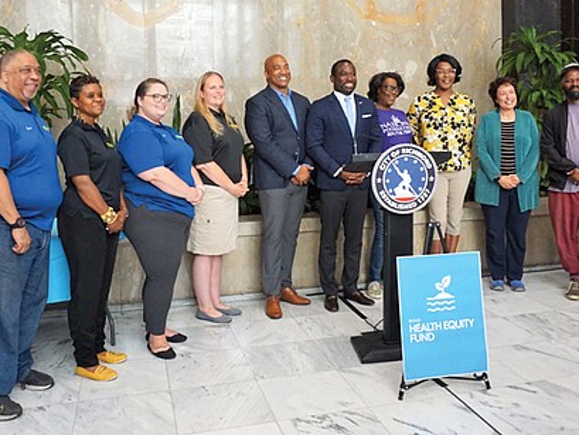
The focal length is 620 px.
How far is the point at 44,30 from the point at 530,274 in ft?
15.4

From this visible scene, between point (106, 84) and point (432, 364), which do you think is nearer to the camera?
point (432, 364)

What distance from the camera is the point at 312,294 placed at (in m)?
5.03

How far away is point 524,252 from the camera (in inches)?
202

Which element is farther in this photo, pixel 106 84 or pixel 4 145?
pixel 106 84

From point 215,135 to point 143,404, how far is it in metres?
1.77

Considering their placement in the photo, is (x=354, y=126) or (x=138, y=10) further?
(x=138, y=10)

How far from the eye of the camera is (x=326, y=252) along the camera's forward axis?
14.9 ft

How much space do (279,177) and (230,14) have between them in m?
2.19

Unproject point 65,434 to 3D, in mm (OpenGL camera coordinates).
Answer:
(-976, -944, -2702)

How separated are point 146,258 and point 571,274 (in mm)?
3274

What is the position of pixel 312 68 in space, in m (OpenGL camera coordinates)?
(0.22, 1.44, -6.03)

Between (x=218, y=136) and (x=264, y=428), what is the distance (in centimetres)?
197

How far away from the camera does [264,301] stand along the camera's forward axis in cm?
484

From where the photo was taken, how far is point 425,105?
497 cm

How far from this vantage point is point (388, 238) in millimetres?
3428

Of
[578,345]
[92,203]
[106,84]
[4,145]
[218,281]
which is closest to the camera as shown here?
[4,145]

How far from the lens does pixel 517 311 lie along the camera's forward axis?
176 inches

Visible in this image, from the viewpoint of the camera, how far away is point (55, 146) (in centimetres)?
307

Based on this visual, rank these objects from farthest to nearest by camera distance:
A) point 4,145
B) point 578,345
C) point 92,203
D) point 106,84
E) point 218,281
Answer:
1. point 106,84
2. point 218,281
3. point 578,345
4. point 92,203
5. point 4,145

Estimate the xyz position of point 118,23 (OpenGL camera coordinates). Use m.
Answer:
(-1.51, 1.71, -5.46)

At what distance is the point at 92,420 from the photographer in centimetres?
284

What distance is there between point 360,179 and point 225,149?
0.94m
